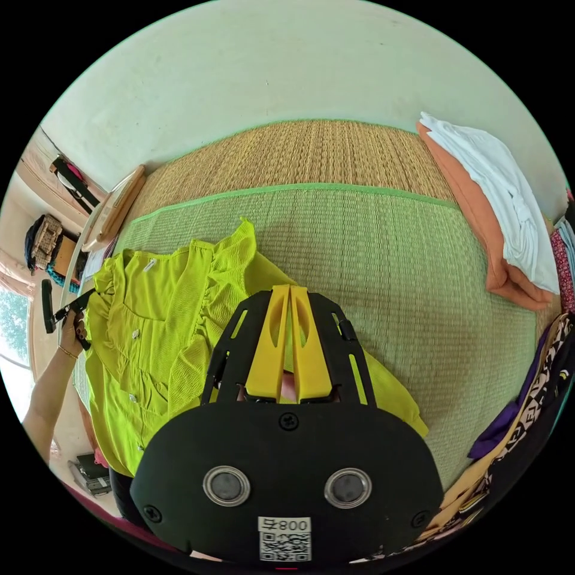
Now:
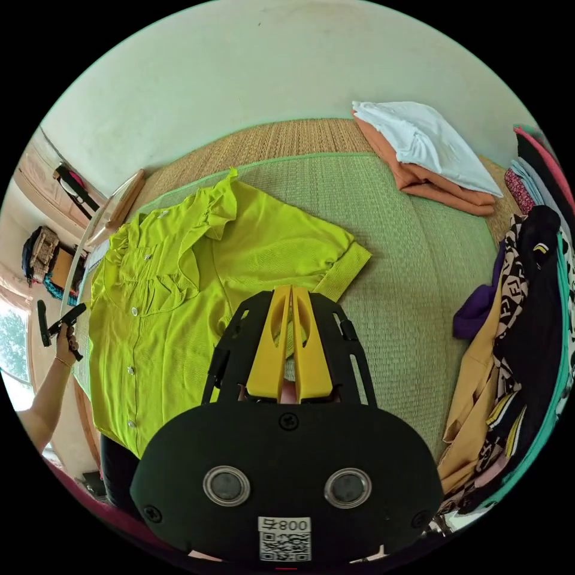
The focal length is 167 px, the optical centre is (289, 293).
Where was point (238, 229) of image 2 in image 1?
hidden
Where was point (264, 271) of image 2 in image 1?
hidden
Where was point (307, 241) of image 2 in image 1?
hidden
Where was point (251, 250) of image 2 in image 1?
hidden
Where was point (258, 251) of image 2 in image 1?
hidden
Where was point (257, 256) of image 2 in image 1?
hidden
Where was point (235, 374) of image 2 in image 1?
on the gripper
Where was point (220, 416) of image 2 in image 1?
on the gripper
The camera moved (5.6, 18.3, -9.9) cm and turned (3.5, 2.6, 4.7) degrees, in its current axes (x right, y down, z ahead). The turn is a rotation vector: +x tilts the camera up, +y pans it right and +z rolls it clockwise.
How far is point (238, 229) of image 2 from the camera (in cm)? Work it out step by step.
In image 1: hidden, so can't triangulate
Estimated depth ≈ 25.2 cm
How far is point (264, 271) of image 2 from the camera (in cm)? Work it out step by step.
In image 1: hidden, so can't triangulate
Estimated depth ≈ 22.3 cm
